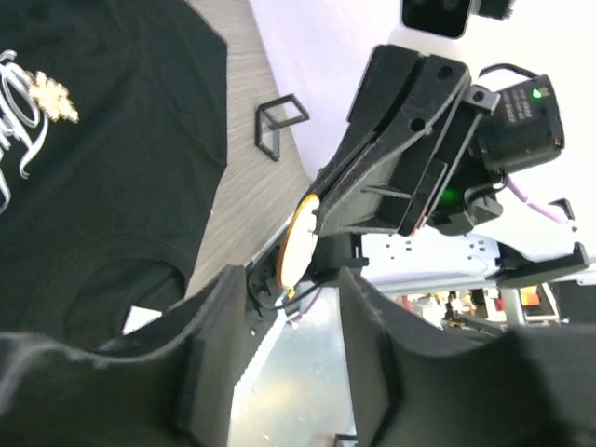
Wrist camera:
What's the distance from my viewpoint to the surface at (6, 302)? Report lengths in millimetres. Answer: Looks like 247 millimetres.
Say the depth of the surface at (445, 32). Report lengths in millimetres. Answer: It's roughly 214 millimetres from the lens.
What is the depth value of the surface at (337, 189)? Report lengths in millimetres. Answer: Somewhere near 174 millimetres.
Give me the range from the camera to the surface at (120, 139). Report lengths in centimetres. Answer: It's roughly 35.5 centimetres from the lens.
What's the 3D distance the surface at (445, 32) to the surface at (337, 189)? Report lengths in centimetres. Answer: ~12.5 centimetres
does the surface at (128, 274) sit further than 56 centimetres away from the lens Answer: nope
